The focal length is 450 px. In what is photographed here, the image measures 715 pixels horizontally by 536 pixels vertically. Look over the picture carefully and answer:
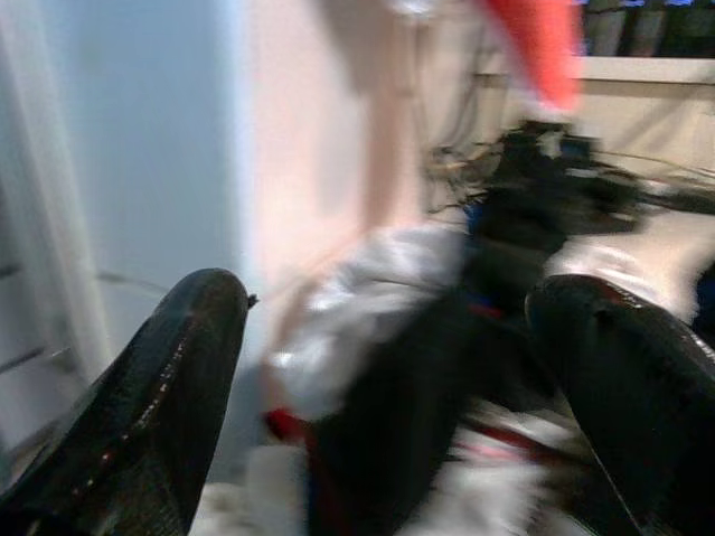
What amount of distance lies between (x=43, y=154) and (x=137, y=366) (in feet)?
0.949

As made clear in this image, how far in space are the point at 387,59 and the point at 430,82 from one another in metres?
0.135

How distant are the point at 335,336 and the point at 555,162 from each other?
0.616m

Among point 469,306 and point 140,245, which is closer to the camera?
point 469,306

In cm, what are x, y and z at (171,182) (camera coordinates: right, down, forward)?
(-11.0, -5.0, 26.8)

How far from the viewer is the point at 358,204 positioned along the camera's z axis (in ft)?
1.363

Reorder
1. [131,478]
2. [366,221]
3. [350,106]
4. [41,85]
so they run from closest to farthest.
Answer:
[131,478] → [41,85] → [350,106] → [366,221]

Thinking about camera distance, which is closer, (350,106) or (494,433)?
(494,433)

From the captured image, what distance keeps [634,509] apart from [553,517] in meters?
0.096

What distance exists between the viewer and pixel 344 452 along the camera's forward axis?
169mm

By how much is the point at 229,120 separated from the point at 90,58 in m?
0.094

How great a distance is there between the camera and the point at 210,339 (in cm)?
7.6

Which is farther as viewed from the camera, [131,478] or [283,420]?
[283,420]

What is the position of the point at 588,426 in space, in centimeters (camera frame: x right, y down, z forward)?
(4.1, 2.8, 8.1)

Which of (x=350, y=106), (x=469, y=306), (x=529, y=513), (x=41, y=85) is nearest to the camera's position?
(x=529, y=513)

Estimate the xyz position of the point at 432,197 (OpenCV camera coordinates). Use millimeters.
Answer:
(106, -101, 649)

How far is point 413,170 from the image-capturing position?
55.0cm

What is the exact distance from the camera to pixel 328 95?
320mm

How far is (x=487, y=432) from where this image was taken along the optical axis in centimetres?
17.4

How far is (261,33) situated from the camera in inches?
9.34

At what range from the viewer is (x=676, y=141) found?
0.761 meters

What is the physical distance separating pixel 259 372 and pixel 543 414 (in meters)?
0.195

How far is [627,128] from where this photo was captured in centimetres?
77.8
